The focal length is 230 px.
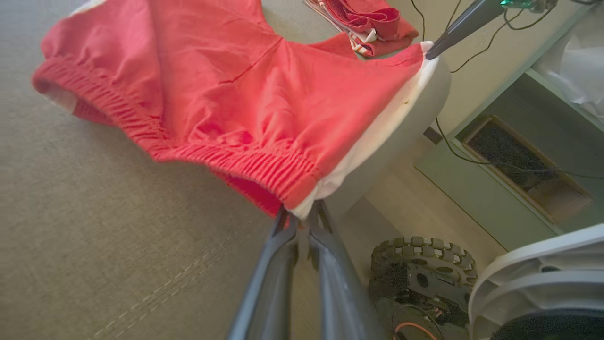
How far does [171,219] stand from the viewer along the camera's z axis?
0.15 m

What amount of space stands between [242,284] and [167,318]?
5.0 centimetres

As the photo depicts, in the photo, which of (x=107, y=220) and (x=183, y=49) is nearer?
(x=107, y=220)

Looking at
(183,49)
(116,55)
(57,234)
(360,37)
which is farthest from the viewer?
(360,37)

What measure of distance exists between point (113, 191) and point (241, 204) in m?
0.08

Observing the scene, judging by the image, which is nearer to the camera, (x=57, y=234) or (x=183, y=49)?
(x=57, y=234)

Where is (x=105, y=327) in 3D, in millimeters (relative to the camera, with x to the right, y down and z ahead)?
(-107, 81, 120)

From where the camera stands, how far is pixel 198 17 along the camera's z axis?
22.9cm

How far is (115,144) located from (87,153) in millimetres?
17

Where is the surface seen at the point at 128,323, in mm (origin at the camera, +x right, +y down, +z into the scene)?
(-99, 82, 127)

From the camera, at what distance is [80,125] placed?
5.90 inches

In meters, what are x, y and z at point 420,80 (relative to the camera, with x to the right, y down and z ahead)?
(0.101, -0.085, 0.194)

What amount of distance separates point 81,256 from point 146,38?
6.08 inches

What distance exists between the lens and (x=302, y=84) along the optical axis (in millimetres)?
227

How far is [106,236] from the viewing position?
5.19 inches

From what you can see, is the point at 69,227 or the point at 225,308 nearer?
the point at 69,227

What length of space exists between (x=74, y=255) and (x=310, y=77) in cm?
23.4

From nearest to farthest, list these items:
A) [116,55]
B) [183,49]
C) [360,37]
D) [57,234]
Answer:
[57,234]
[116,55]
[183,49]
[360,37]

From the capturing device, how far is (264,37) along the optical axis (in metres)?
0.26

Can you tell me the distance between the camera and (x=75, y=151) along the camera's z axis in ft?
0.47

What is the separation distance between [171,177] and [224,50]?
129 mm

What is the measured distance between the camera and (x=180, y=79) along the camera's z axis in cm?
17.3

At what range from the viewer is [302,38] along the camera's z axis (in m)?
0.32
